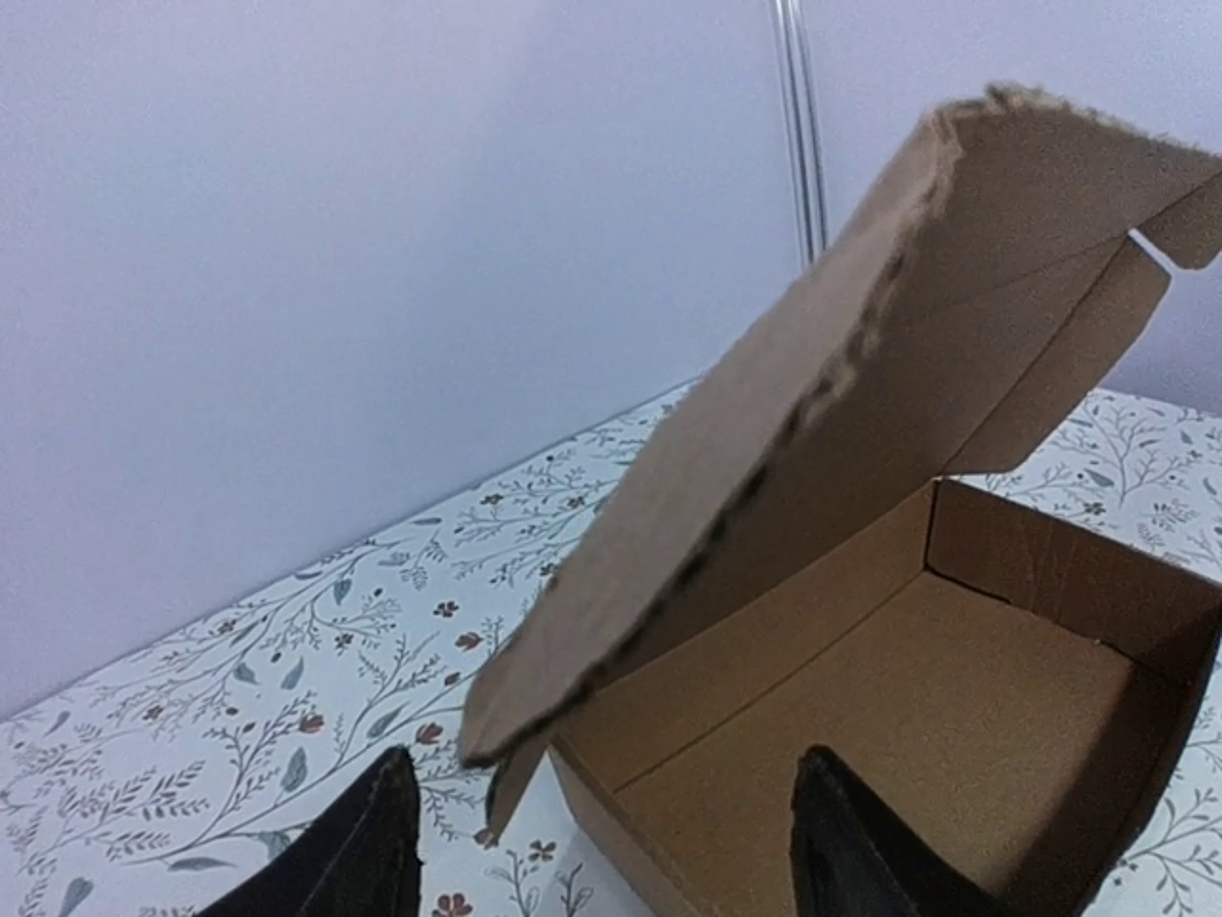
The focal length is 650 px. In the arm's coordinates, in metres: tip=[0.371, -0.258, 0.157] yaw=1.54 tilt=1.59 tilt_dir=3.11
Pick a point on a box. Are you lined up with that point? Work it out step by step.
Box: at (888, 597)
Going straight down, the gripper lands: below the image
Error right in the image ≈ 0.138 m
Error up in the image ≈ 0.215 m
Image right, in the arm's axes = (cos(yaw), sin(yaw)) = (cos(1.54), sin(1.54)) = (0.031, 1.000)
Image up, in the arm's axes = (-sin(yaw), cos(yaw)) = (-1.000, 0.031)
Move = error right * image right + error up * image up = 0.138 * (0.031, 1.000) + 0.215 * (-1.000, 0.031) = (-0.211, 0.145) m
Target = tip + move = (0.371, -0.258) + (-0.211, 0.145) = (0.160, -0.113) m
Distance to move = sqrt((-0.211)^2 + 0.145^2) = 0.256 m
Lined up (within 0.02 m)? 0.256 >= 0.02, so no
